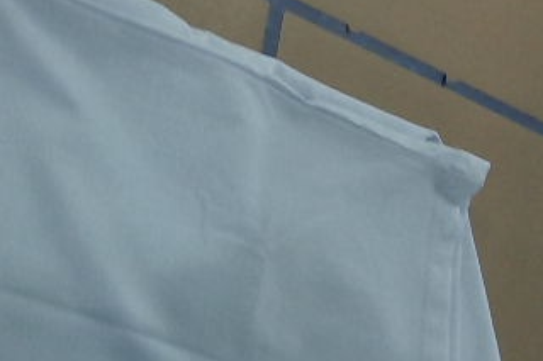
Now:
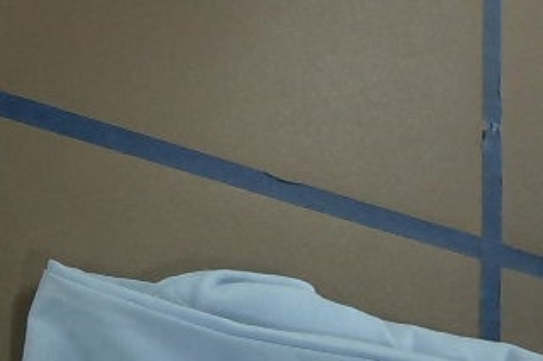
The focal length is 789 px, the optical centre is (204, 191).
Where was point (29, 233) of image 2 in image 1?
out of view
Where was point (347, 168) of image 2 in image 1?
out of view
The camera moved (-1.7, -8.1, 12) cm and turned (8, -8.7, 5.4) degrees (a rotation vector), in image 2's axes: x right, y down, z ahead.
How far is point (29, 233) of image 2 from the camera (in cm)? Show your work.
Same point in image 1: out of view, so can't triangulate
Depth ≈ 27.6 cm
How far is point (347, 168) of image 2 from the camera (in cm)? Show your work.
Same point in image 1: out of view, so can't triangulate
Depth ≈ 32.7 cm
